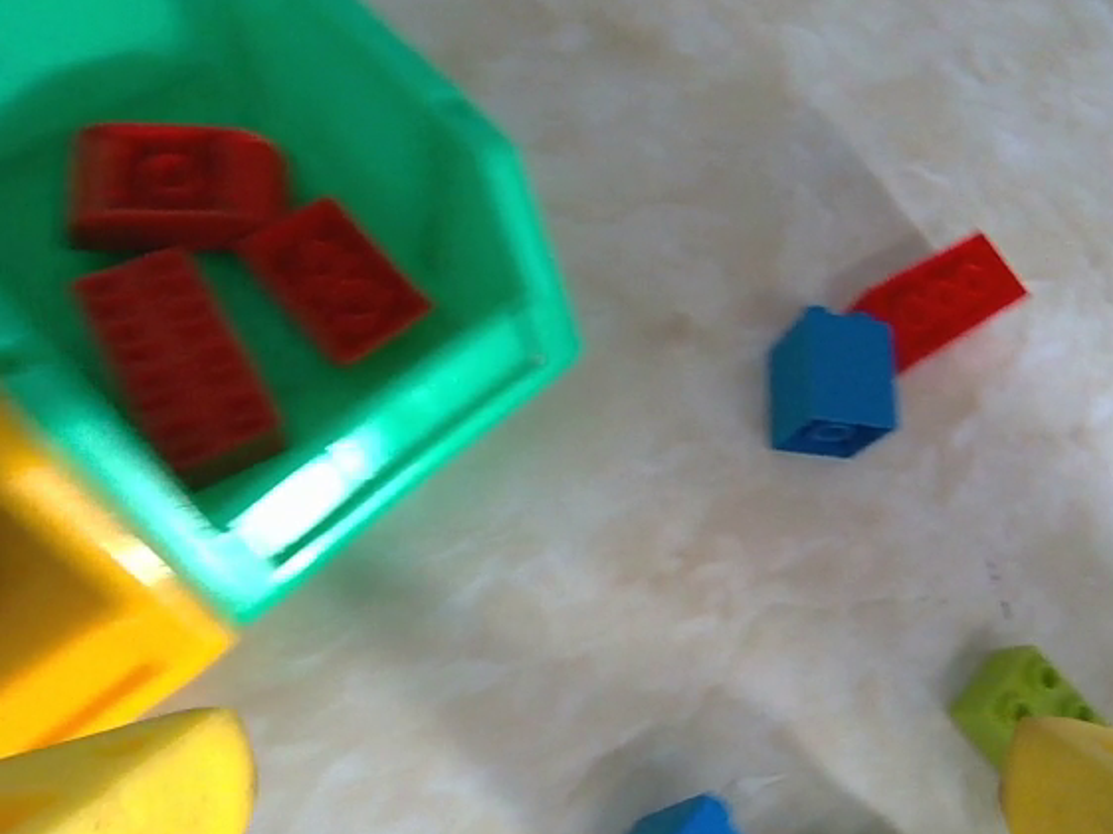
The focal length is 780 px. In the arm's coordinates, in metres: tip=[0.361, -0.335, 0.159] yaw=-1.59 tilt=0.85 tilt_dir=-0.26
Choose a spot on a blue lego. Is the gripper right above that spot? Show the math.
Blue lego: at (834, 373)
Spot straight below the gripper: (494, 758)
Error right in the image ≈ 0.096 m
Error up in the image ≈ 0.118 m
Image right, in the arm's axes = (cos(yaw), sin(yaw)) = (cos(-1.59), sin(-1.59)) = (-0.019, -1.000)
Image up, in the arm's axes = (-sin(yaw), cos(yaw)) = (1.000, -0.019)
Move = error right × image right + error up × image up = 0.096 × (-0.019, -1.000) + 0.118 × (1.000, -0.019) = (0.116, -0.098) m
Goal = tip + move = (0.361, -0.335) + (0.116, -0.098) = (0.477, -0.433) m
Length of the move = √(0.116² + (-0.098)²) = 0.152 m
Lined up (within 0.02 m)? 0.152 ≥ 0.02, so no
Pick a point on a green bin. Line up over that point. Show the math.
Green bin: at (298, 66)
Spot straight below the gripper: (494, 758)
Error right in the image ≈ -0.075 m
Error up in the image ≈ 0.183 m
Image right, in the arm's axes = (cos(yaw), sin(yaw)) = (cos(-1.59), sin(-1.59)) = (-0.019, -1.000)
Image up, in the arm's axes = (-sin(yaw), cos(yaw)) = (1.000, -0.019)
Move = error right × image right + error up × image up = -0.075 × (-0.019, -1.000) + 0.183 × (1.000, -0.019) = (0.184, 0.072) m
Goal = tip + move = (0.361, -0.335) + (0.184, 0.072) = (0.545, -0.263) m
Length of the move = √(0.184² + 0.072²) = 0.198 m
Lined up before moving (within 0.02 m)? 0.198 ≥ 0.02, so no
